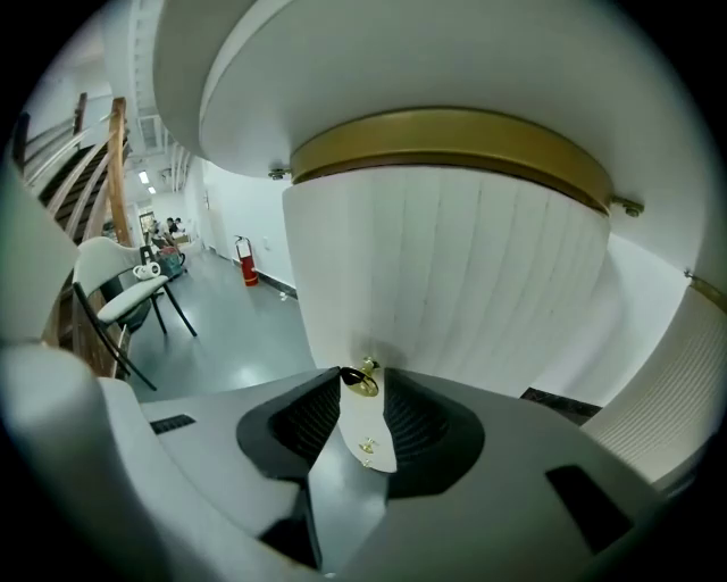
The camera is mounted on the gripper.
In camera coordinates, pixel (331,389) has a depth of 88 millimeters.
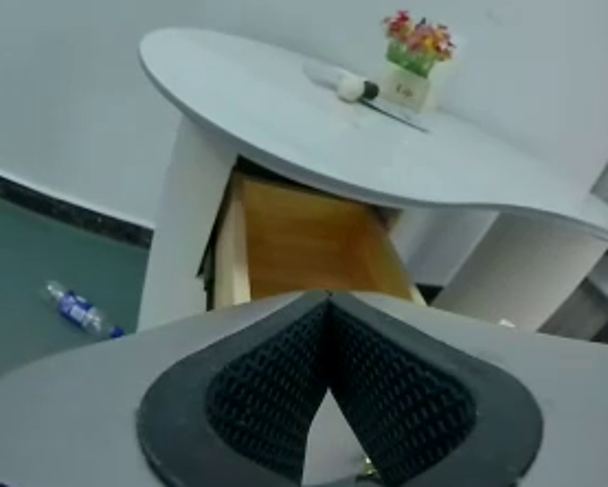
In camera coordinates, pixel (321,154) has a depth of 276 millimeters.
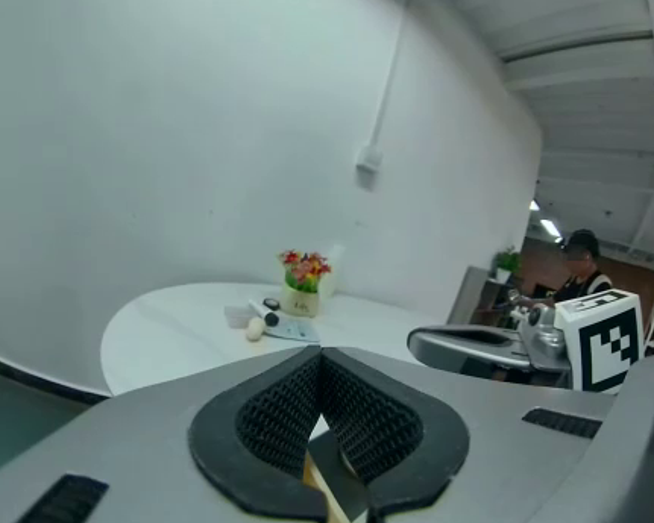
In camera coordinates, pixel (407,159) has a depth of 937 millimeters.
